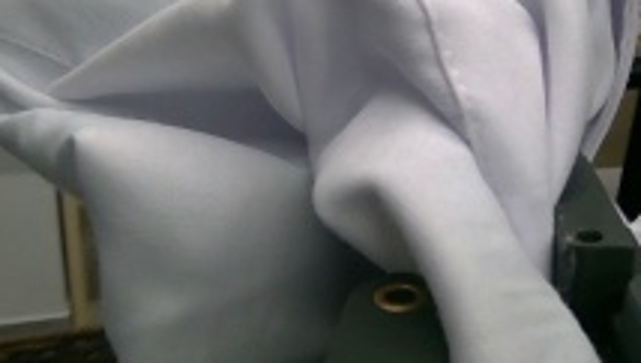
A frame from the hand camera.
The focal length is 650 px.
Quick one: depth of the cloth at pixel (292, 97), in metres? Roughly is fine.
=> Estimated at 0.10 metres.
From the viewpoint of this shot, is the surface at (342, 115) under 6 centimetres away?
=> No.
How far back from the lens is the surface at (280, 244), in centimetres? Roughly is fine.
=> Somewhere near 10 centimetres.
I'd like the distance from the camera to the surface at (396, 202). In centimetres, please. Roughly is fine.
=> It's 8 centimetres away.
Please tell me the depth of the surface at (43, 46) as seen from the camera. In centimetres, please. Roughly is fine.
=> It's 12 centimetres away.
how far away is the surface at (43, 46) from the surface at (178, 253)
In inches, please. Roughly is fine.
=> That's roughly 2 inches.
